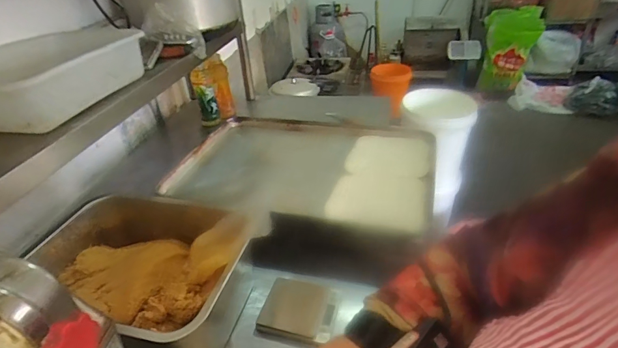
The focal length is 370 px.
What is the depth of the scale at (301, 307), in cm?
63.9
